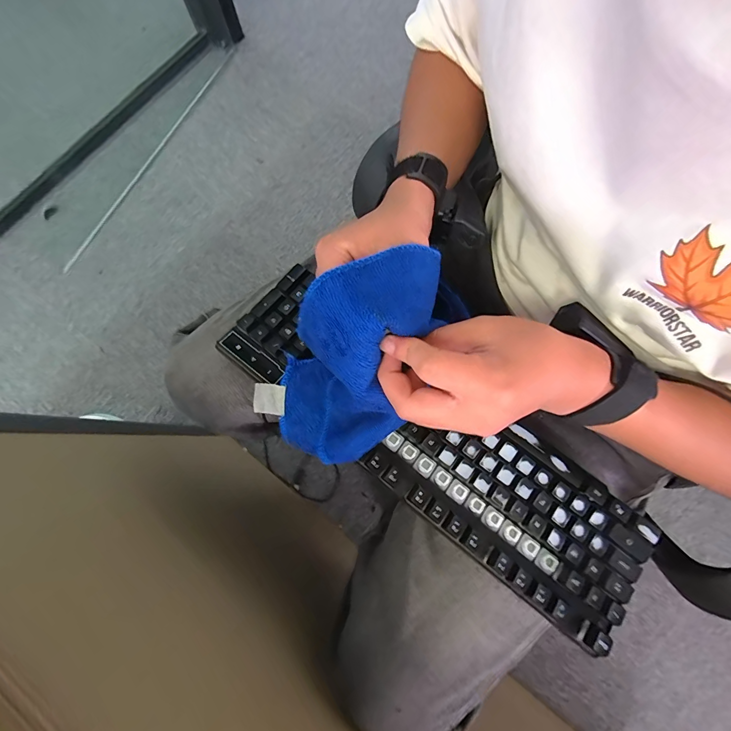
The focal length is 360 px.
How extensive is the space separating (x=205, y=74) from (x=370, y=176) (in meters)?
1.138

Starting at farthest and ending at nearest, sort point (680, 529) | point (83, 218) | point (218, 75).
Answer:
point (218, 75) → point (83, 218) → point (680, 529)

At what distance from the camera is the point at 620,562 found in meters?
0.313

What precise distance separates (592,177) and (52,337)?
1260 millimetres

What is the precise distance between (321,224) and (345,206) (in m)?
0.091

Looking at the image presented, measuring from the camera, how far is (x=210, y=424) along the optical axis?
40.4cm

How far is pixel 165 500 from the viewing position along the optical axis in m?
0.724

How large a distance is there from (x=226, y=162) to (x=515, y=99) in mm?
1101

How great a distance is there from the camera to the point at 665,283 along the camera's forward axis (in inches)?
8.43

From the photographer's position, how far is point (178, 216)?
1073mm

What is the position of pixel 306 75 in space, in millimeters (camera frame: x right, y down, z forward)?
(-196, -969, 1194)

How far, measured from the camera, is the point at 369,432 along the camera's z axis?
279 mm

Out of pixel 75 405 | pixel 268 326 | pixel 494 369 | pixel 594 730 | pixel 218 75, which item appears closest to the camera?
pixel 494 369

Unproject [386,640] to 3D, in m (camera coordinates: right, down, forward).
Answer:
(0.019, 0.242, 0.314)

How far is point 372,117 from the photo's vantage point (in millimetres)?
1082

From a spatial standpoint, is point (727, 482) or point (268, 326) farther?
point (268, 326)

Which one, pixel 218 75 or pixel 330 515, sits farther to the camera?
pixel 218 75

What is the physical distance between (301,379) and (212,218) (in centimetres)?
94.7

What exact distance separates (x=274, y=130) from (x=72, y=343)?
0.866 metres

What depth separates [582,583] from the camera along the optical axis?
300mm

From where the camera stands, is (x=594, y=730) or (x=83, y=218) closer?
(x=594, y=730)

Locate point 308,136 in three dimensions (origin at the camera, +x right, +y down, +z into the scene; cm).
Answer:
(-18.1, -73.1, 114.1)

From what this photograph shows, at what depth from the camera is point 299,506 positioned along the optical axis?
0.853m
